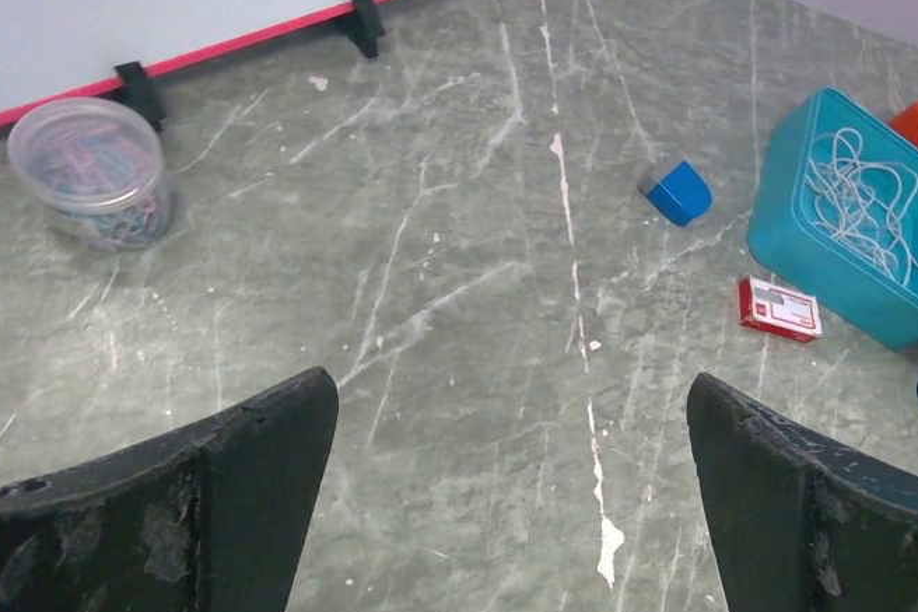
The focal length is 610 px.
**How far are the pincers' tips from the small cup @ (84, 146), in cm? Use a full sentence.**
The separation between the fingertips and the small cup @ (84, 146) measures 26.2cm.

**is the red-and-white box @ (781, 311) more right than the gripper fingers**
yes

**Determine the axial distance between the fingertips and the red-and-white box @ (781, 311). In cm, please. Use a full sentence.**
Depth-wise, along the approach, the red-and-white box @ (781, 311) lies in front of the fingers by 22.3cm.

